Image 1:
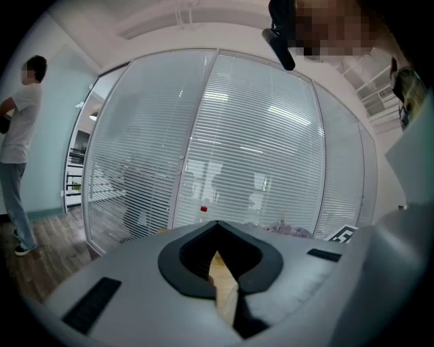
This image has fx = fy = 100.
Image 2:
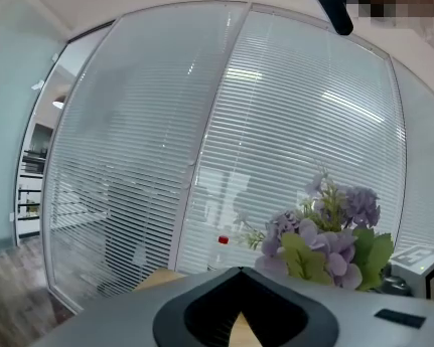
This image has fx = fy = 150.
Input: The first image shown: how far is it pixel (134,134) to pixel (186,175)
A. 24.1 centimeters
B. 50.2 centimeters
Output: B
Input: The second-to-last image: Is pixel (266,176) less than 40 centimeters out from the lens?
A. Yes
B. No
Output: B
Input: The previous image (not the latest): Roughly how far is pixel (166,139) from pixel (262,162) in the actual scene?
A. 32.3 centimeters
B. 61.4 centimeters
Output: B
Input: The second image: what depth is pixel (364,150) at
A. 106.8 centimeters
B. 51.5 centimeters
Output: B
